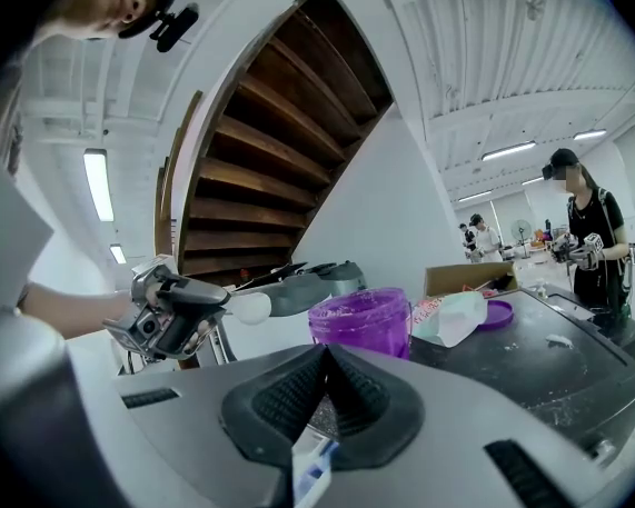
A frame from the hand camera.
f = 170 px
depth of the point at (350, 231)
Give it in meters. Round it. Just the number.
1.6

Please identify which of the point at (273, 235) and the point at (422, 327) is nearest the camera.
point at (422, 327)

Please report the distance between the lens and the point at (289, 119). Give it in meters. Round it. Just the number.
1.0

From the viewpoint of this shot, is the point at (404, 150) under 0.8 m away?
no

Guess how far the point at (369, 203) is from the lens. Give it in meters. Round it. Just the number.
1.5

